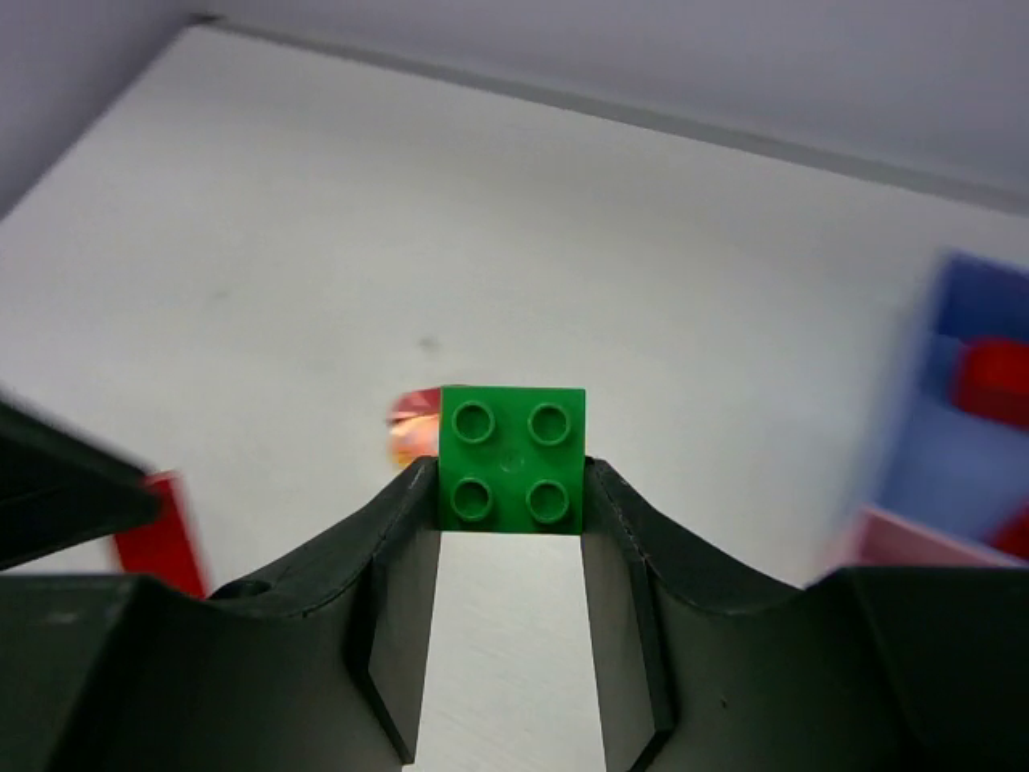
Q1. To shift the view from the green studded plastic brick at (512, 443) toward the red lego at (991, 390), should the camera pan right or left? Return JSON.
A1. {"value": "right"}

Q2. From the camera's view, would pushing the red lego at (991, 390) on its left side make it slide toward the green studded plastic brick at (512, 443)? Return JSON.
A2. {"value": "no"}

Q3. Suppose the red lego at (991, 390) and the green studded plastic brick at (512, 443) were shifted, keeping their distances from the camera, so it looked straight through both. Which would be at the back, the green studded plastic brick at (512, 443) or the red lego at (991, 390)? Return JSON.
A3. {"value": "the red lego"}

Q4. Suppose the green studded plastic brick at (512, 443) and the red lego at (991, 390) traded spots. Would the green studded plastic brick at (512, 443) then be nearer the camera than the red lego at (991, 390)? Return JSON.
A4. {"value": "no"}

